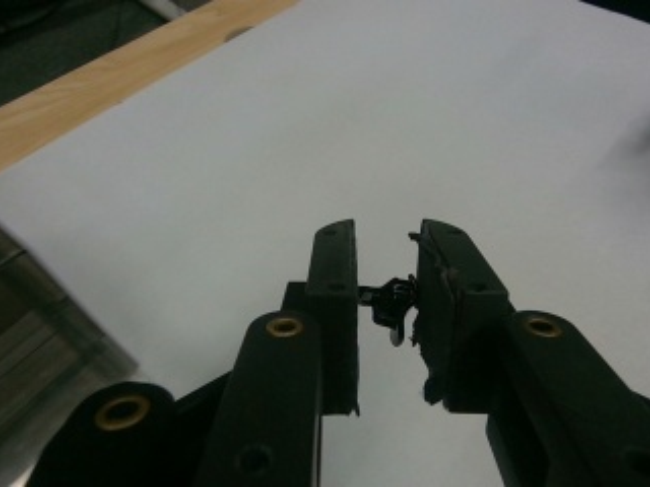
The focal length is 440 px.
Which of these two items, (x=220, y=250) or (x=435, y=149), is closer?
(x=220, y=250)

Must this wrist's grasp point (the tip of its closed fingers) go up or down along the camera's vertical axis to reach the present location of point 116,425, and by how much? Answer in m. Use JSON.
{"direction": "down", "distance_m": 0.017}

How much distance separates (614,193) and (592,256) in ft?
0.202

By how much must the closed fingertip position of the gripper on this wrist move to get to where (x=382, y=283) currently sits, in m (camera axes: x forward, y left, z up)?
(0.140, -0.018, -0.016)

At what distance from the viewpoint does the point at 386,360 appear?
225mm

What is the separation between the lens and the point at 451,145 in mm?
318

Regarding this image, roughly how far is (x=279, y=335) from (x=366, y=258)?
19.4 centimetres

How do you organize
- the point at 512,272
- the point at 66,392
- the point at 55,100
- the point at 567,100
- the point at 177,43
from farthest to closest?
the point at 177,43
the point at 55,100
the point at 567,100
the point at 512,272
the point at 66,392

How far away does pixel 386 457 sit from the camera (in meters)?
0.198

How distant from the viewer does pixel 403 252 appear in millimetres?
264

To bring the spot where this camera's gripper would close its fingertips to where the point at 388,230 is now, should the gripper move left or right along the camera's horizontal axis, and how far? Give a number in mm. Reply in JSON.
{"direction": "right", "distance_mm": 25}

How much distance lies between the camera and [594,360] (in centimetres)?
6.3

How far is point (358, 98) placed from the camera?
34.9cm

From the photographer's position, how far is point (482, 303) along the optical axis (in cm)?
7.4

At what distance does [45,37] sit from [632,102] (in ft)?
5.548

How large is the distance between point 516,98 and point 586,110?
54 millimetres

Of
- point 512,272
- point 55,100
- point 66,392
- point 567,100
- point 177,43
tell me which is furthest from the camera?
point 177,43

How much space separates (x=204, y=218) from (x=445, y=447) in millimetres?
190

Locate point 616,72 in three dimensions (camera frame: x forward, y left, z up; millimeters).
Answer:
(367, -252, 149)

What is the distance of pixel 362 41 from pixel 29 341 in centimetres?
34.9

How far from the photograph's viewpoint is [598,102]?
0.345m

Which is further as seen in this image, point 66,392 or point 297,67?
point 297,67

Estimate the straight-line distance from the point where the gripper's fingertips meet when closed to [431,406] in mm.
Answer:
127

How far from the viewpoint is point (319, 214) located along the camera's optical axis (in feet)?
0.925

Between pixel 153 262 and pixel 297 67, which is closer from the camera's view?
pixel 153 262

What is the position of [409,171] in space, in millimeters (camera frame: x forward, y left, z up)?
(302, -59, 50)

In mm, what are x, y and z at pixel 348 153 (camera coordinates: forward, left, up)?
(313, -17, 64)
